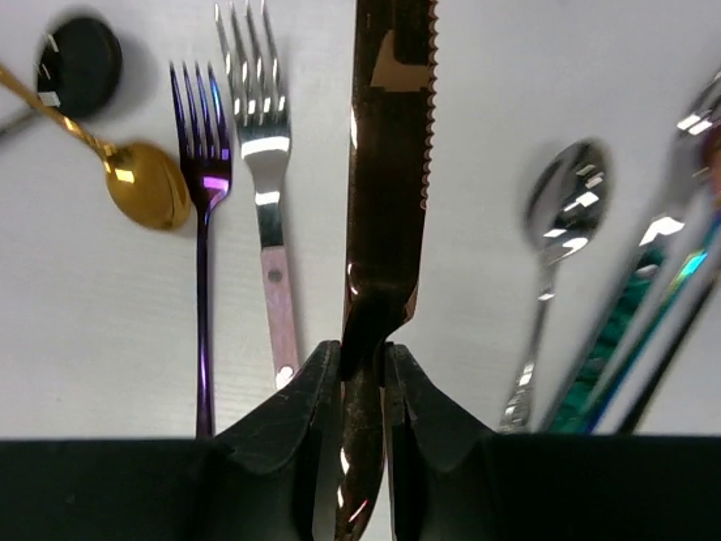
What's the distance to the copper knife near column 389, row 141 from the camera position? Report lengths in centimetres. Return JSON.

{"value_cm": 10.9}

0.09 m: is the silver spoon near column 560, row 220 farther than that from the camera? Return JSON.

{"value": true}

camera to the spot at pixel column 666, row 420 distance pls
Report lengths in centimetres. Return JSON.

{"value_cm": 24.6}

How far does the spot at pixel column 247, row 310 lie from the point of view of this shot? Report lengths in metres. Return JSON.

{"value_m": 0.245}

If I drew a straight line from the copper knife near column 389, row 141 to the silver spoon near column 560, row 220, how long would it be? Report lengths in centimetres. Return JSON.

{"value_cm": 13.4}

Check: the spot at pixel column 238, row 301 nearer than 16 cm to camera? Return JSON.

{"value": false}

